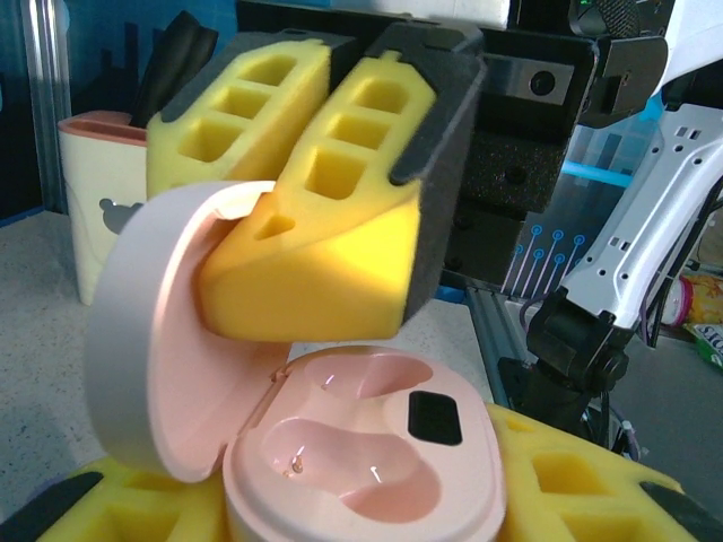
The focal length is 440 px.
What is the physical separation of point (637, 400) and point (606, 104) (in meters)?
0.51

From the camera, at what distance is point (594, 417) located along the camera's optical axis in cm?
49.6

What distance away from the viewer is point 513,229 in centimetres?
12.2

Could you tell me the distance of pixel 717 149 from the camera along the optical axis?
34.6 cm

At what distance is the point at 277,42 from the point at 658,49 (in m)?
0.19

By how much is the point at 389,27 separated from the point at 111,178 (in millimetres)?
428

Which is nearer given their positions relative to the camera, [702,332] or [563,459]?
[563,459]

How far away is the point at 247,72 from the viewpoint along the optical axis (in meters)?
0.10

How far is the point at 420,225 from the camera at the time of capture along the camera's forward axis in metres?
0.07

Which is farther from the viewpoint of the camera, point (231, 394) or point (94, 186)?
point (94, 186)

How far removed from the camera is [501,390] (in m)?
0.52

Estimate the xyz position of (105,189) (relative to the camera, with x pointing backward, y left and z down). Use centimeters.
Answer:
(-44.5, 26.1, -8.3)

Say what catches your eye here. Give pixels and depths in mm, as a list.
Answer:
- pink charging case (373, 452): 61 mm

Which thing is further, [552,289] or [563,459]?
[552,289]

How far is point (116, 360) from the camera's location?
51 millimetres

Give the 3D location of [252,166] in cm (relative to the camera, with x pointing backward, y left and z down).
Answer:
(-8.0, 2.0, -1.9)

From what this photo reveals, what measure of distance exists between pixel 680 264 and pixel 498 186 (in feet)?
2.10

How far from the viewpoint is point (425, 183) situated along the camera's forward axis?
72 mm
